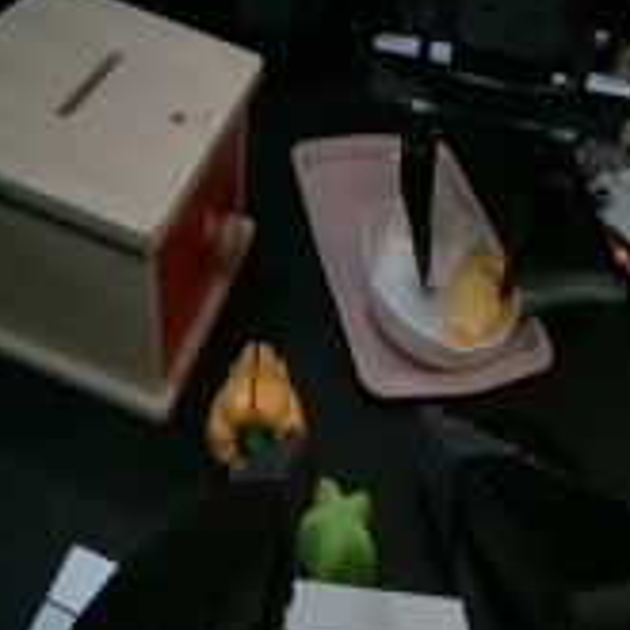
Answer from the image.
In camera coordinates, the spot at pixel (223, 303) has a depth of 0.394 meters.
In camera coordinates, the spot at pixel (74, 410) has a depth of 0.335 meters.
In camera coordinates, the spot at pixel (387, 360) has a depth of 0.382 meters.
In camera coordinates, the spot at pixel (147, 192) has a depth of 0.274 meters.
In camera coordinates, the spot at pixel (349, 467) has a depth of 0.340 meters.
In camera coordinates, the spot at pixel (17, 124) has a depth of 0.288 meters.
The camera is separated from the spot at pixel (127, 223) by 0.262 meters.
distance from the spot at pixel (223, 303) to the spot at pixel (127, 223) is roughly 0.136 meters
